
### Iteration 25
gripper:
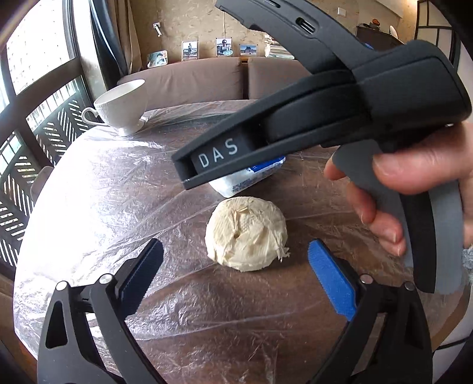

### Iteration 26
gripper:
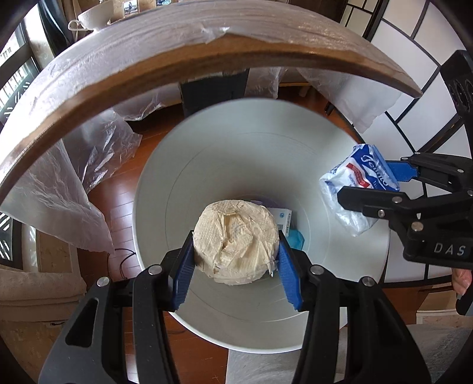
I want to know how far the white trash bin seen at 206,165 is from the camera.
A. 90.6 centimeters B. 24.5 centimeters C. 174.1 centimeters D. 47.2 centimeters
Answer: B. 24.5 centimeters
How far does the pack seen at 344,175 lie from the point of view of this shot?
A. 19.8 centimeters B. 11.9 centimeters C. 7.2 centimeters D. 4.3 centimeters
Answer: B. 11.9 centimeters
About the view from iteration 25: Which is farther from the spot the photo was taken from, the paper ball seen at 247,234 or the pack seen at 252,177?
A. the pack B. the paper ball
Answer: A. the pack
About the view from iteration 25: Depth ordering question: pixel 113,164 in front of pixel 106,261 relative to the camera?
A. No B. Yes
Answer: A. No
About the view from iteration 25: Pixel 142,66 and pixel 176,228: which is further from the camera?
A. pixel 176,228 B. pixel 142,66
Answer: B. pixel 142,66
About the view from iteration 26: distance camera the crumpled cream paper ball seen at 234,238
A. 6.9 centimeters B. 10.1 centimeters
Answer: B. 10.1 centimeters
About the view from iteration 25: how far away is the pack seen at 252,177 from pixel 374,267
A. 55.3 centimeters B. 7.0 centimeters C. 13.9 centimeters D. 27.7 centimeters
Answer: C. 13.9 centimeters
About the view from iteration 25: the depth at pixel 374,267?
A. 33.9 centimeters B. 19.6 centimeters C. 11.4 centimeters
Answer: C. 11.4 centimeters
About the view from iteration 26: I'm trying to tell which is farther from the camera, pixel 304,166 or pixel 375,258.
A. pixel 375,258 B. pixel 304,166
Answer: B. pixel 304,166
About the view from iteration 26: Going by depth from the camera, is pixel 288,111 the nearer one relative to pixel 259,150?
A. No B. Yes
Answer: B. Yes
